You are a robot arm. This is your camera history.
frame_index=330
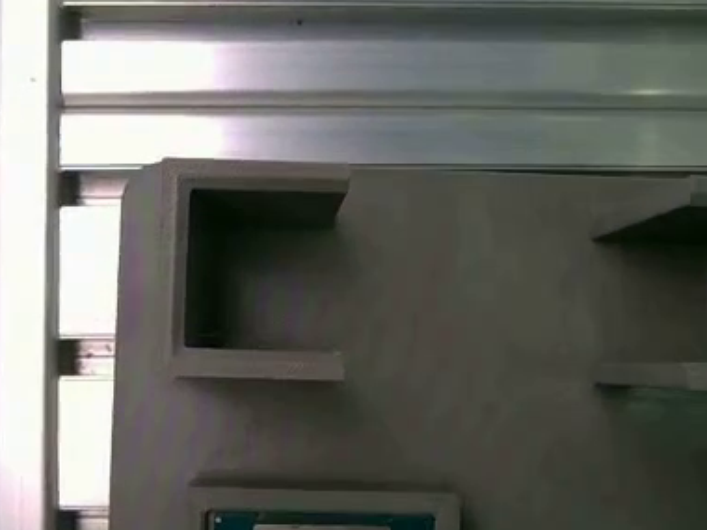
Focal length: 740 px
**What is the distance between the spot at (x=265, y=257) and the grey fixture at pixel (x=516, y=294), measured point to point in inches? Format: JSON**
{"estimate_in": 2.3}

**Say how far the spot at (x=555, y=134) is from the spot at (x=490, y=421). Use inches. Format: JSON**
{"estimate_in": 2.8}

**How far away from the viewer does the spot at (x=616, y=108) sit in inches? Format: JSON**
{"estimate_in": 7.4}

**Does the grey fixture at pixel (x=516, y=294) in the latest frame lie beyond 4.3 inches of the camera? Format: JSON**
{"estimate": true}

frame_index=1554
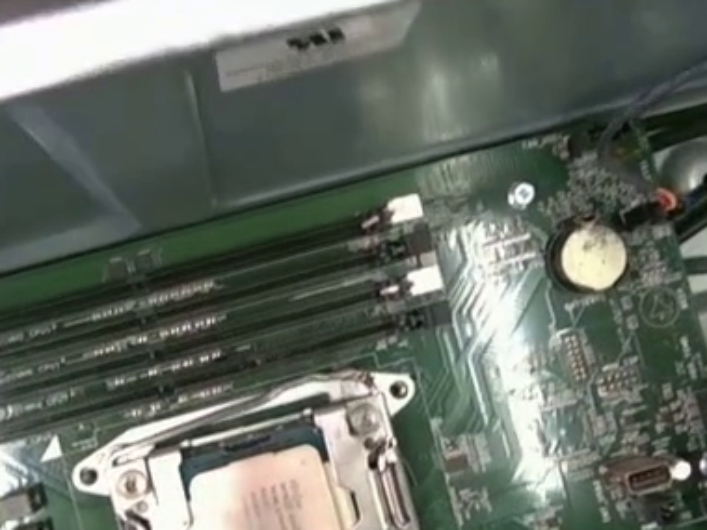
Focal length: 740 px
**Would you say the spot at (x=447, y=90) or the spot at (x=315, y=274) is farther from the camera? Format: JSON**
{"estimate": "spot at (x=315, y=274)"}

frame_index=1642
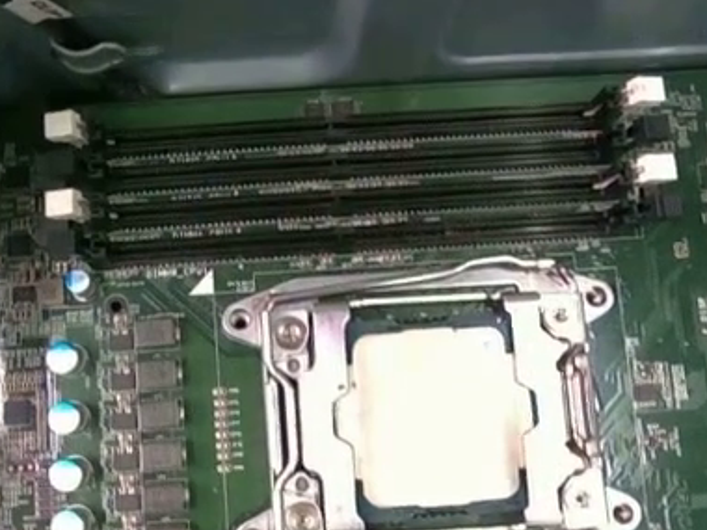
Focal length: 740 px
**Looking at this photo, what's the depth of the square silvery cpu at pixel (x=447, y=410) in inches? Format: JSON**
{"estimate_in": 7.3}

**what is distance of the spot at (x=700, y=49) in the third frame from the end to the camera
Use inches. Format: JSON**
{"estimate_in": 7.6}

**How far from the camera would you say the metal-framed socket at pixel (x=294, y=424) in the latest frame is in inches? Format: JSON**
{"estimate_in": 7.2}

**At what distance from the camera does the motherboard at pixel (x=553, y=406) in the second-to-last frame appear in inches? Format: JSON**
{"estimate_in": 9.0}

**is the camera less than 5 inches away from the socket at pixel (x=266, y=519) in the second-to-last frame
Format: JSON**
{"estimate": false}

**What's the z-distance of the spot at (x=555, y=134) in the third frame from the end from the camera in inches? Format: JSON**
{"estimate_in": 7.3}

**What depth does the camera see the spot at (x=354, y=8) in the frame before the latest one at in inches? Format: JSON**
{"estimate_in": 2.9}

